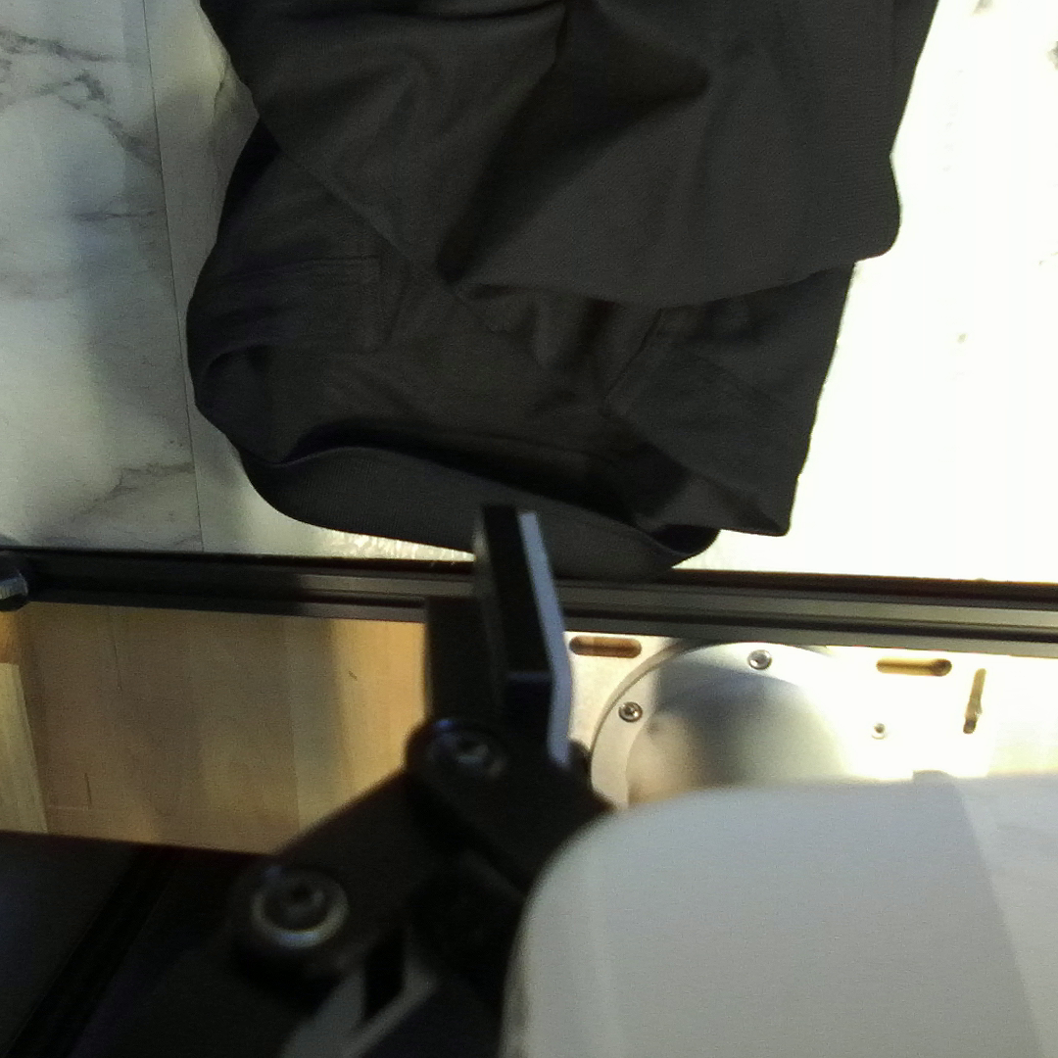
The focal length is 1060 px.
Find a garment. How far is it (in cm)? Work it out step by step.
Location: (561, 200)
Edges: (196, 288), (846, 288)
Apparent span = 846 - 196 = 650 px
Actual span ≈ 21.5 cm
Depth = focal length × actual span / apparent span = 1060 × 21.5 / 650 = 35.1 cm
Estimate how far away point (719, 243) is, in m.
0.340
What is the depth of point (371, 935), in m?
0.092
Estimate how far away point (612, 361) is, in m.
0.357
